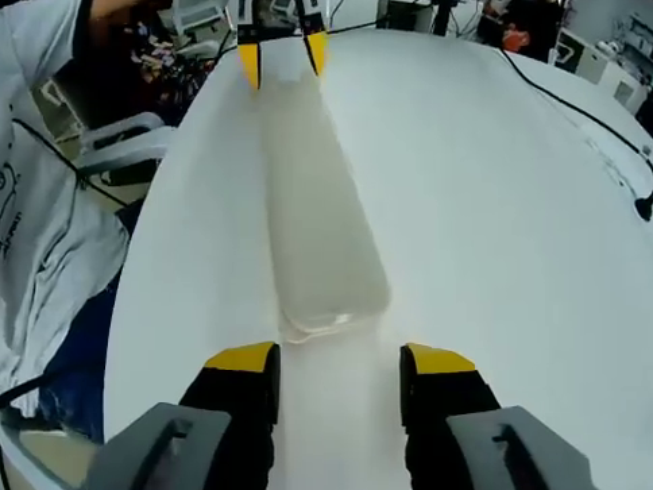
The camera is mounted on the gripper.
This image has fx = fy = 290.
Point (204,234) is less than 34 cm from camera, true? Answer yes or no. yes
